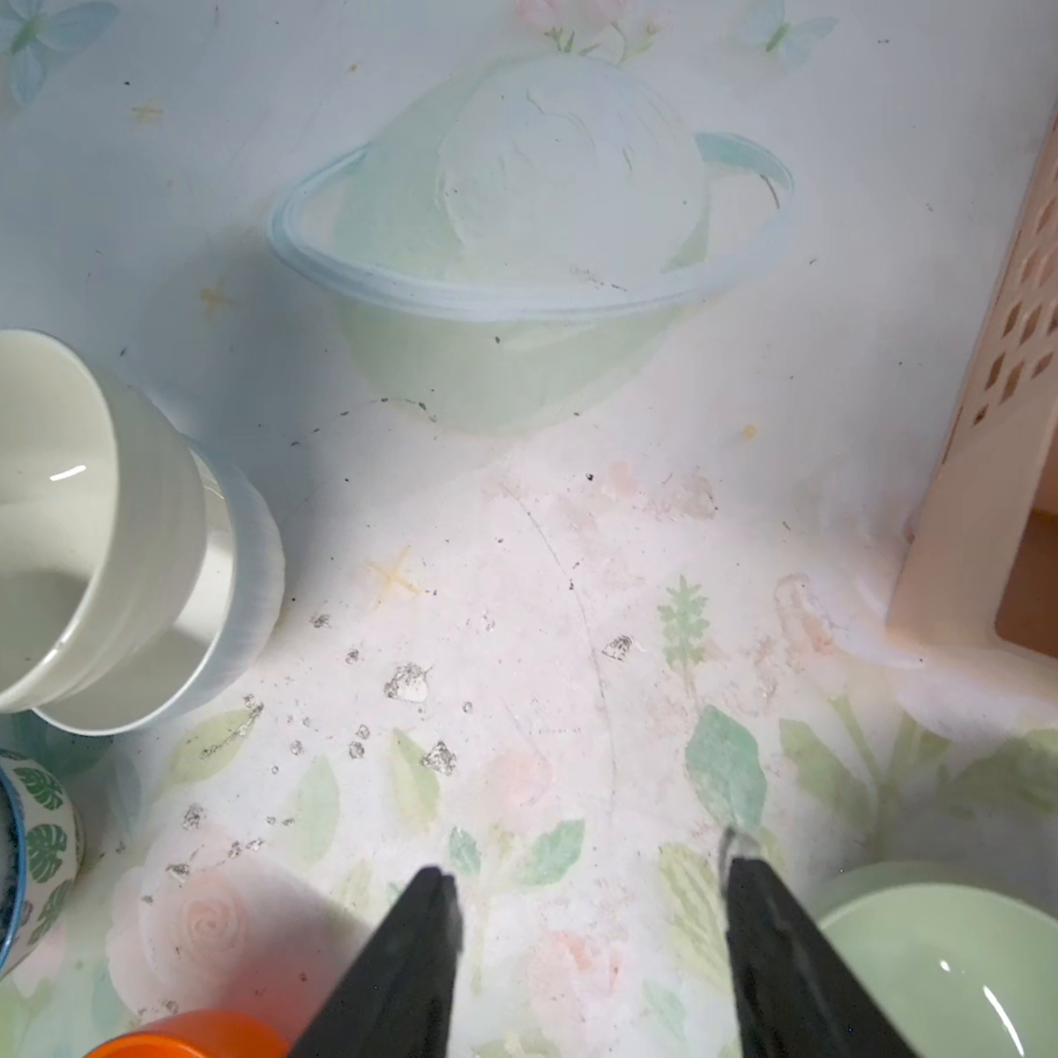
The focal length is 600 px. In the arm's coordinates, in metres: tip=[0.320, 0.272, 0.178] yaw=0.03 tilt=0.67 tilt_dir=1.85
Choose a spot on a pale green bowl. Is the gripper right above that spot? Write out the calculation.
Pale green bowl: pixel (987, 982)
Spot straight below the gripper: (649, 747)
Offset right in the picture ~ 0.125 m
Offset up in the picture ~ -0.076 m
Picture right, in the arm's axes = (cos(yaw), sin(yaw)) = (cos(0.03), sin(0.03)) = (1.000, 0.030)
Picture up, in the arm's axes = (-sin(yaw), cos(yaw)) = (-0.030, 1.000)
Move = offset right * picture right + offset up * picture up = 0.125 * (1.000, 0.030) + (-0.076) * (-0.030, 1.000) = (0.127, -0.072) m
Goal = tip + move = (0.320, 0.272) + (0.127, -0.072) = (0.447, 0.200) m
Length of the move = sqrt(0.127**2 + (-0.072)**2) = 0.146 m
Lined up (within 0.02 m)? 0.146 >= 0.02, so no
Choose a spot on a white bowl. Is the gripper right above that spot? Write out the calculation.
White bowl: pixel (6, 589)
Spot straight below the gripper: (649, 747)
Offset right in the picture ~ -0.227 m
Offset up in the picture ~ 0.057 m
Picture right, in the arm's axes = (cos(yaw), sin(yaw)) = (cos(0.03), sin(0.03)) = (1.000, 0.030)
Picture up, in the arm's axes = (-sin(yaw), cos(yaw)) = (-0.030, 1.000)
Move = offset right * picture right + offset up * picture up = -0.227 * (1.000, 0.030) + 0.057 * (-0.030, 1.000) = (-0.229, 0.050) m
Goal = tip + move = (0.320, 0.272) + (-0.229, 0.050) = (0.091, 0.322) m
Length of the move = sqrt((-0.229)**2 + 0.050**2) = 0.234 m
Lined up (within 0.02 m)? 0.234 >= 0.02, so no
